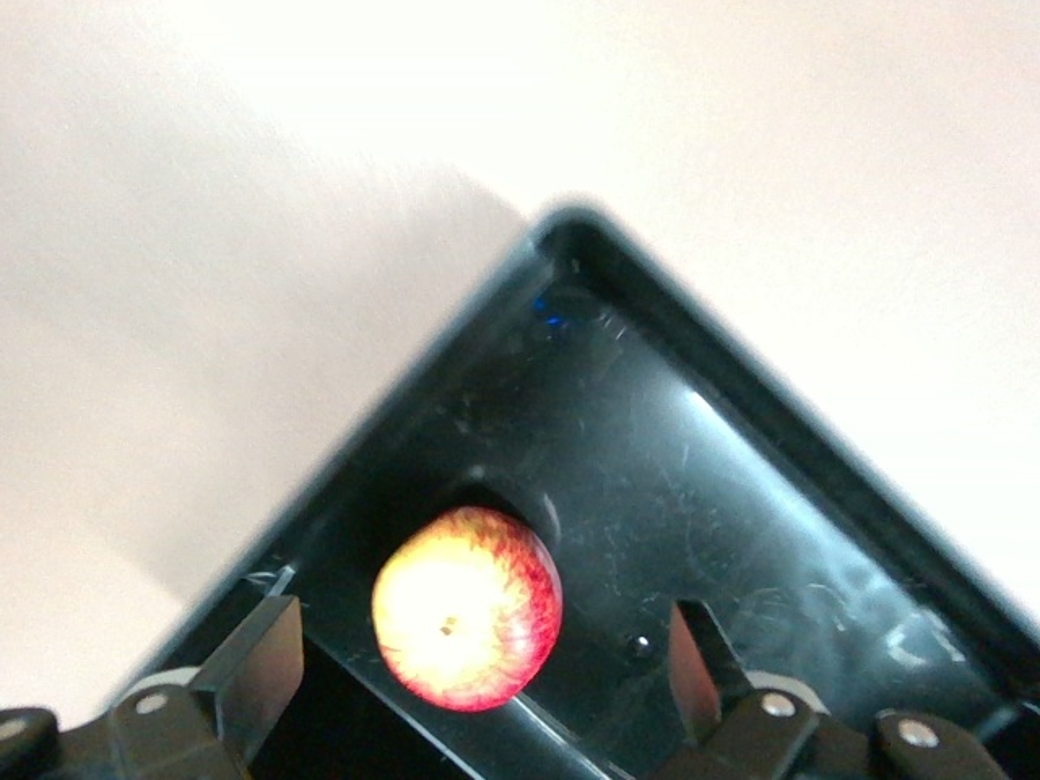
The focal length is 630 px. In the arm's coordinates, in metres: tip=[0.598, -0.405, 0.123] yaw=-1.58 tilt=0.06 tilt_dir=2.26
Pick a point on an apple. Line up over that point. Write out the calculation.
Apple: at (465, 606)
Where the gripper would land: (508, 530)
Error right in the image ≈ -0.015 m
Error up in the image ≈ -0.020 m
Image right, in the arm's axes = (cos(yaw), sin(yaw)) = (cos(-1.58), sin(-1.58)) = (-0.009, -1.000)
Image up, in the arm's axes = (-sin(yaw), cos(yaw)) = (1.000, -0.009)
Move = error right × image right + error up × image up = -0.015 × (-0.009, -1.000) + (-0.020) × (1.000, -0.009) = (-0.020, 0.015) m
Goal = tip + move = (0.598, -0.405) + (-0.020, 0.015) = (0.578, -0.390) m
Length of the move = √((-0.020)² + 0.015²) = 0.025 m
Lined up to begin with (within 0.02 m)? 0.025 ≥ 0.02, so no
